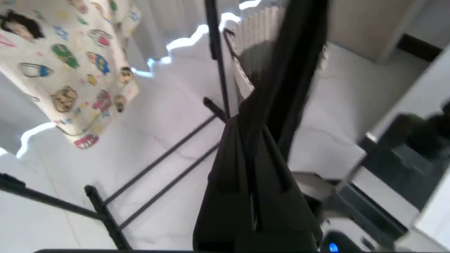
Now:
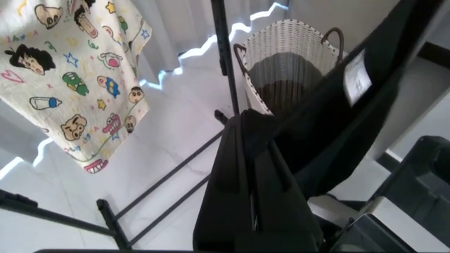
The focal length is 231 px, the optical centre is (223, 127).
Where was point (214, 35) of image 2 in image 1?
[204, 24]
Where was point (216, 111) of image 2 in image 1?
[205, 98]
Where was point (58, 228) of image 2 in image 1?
[45, 214]
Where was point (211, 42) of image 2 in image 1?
[202, 33]
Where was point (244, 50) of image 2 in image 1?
[233, 35]
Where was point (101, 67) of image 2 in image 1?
[91, 44]
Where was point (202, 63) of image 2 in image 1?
[191, 52]
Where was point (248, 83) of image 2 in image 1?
[237, 66]
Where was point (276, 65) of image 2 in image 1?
[264, 53]
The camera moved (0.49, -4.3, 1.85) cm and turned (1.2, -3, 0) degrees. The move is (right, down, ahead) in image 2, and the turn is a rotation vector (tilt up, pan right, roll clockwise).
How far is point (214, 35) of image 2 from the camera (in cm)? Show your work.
Match in image 1: (204, 24)
Lens distortion: small
Corrected for the turn = (204, 24) rotated by (-1.2, 3, 0) degrees = (216, 30)
Parallax in y = 30 - 35 = -5 px, too small to triangulate
Depth by eye ≈ 160.0 cm
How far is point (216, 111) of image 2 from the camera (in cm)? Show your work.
Match in image 1: (205, 98)
Lens distortion: small
Corrected for the turn = (205, 98) rotated by (-1.2, 3, 0) degrees = (217, 103)
Parallax in y = 103 - 111 = -8 px, too small to triangulate
Depth by eye ≈ 121.8 cm
